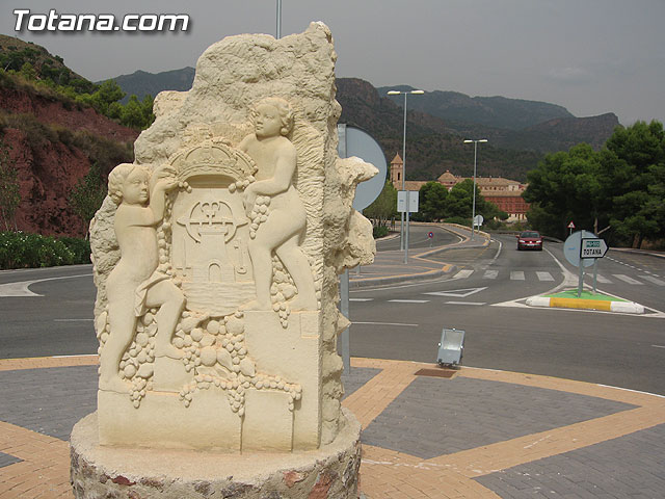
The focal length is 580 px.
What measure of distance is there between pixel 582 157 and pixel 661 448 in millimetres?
55615

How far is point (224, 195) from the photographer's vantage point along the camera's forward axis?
381 centimetres

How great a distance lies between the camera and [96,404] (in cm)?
633

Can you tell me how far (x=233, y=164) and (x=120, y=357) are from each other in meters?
1.46

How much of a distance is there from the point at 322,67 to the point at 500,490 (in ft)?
11.0

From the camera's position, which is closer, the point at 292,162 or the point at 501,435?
the point at 292,162

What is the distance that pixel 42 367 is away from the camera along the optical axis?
7.87m

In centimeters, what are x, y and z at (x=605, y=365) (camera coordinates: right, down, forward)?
(413, 175, 886)

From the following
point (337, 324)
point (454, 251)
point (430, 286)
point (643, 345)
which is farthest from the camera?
point (454, 251)

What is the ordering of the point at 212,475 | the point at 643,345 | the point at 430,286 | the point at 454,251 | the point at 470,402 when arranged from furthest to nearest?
the point at 454,251 > the point at 430,286 > the point at 643,345 > the point at 470,402 > the point at 212,475

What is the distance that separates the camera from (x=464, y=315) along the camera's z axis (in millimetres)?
13234

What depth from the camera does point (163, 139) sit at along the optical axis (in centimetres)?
400

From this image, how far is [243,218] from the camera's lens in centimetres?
377

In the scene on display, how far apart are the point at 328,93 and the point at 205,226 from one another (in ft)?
3.94

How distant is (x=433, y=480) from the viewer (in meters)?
4.52

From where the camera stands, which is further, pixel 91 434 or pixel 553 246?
pixel 553 246

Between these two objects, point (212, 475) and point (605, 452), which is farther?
point (605, 452)

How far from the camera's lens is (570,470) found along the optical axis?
4867 millimetres

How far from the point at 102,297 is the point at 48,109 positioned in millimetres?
42380

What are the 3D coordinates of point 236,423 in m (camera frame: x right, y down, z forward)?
(-0.61, 1.10, 3.71)

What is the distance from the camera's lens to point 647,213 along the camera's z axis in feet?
130

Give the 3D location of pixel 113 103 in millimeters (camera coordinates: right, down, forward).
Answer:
(-21069, -14063, 56344)

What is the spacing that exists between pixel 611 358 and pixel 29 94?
134 ft
